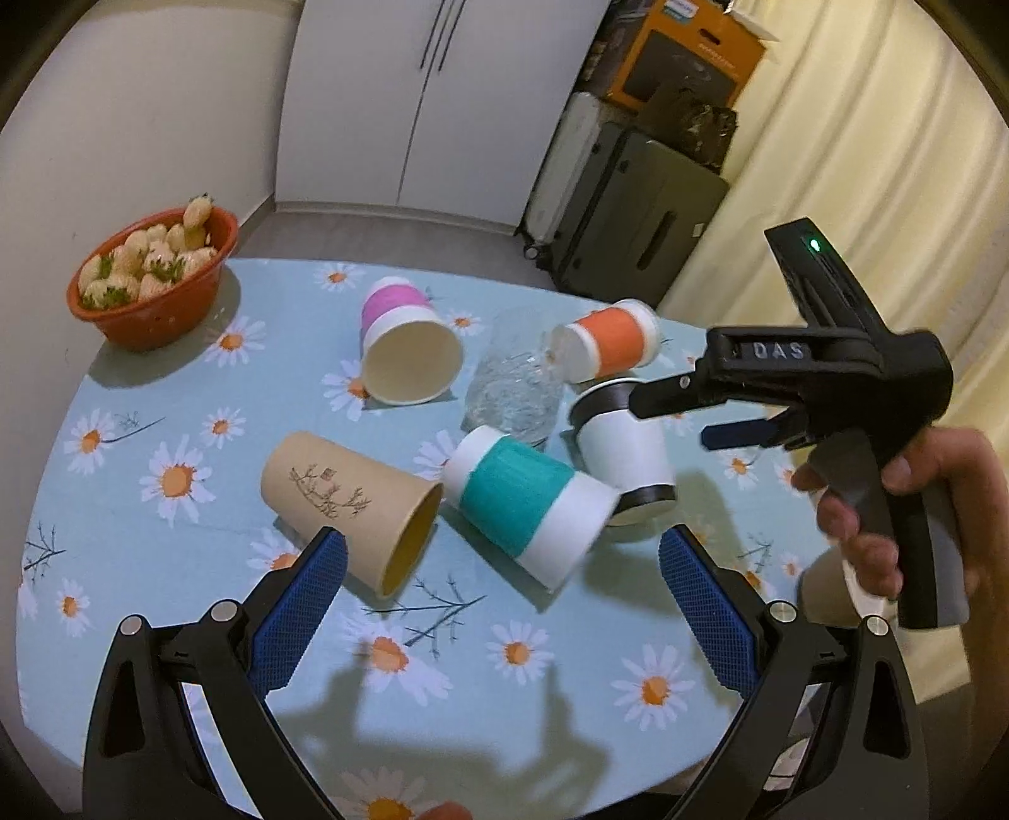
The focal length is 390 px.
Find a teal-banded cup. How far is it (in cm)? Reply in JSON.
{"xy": [526, 508], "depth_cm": 20.1}
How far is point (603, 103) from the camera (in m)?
0.912
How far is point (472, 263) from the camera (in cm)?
127.9
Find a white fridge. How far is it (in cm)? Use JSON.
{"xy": [441, 100], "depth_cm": 98.8}
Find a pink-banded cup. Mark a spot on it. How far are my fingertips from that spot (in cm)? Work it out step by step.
Where the fingertips would meet: pixel (505, 523), depth ≈ 13.1 cm
Pink-banded cup: pixel (407, 349), depth ≈ 25.3 cm
Forward = object depth − fingertip depth = 25.3 − 13.1 = 12.2 cm
Right of the fingertips ≈ -6.6 cm
Down from the fingertips ≈ -8.3 cm
Straight-line distance = √(forward² + right² + down²) = √(12.2² + (-6.6)² + (-8.3)²) = 16.2 cm
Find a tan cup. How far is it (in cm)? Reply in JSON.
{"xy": [350, 503], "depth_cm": 16.8}
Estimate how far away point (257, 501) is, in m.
0.206
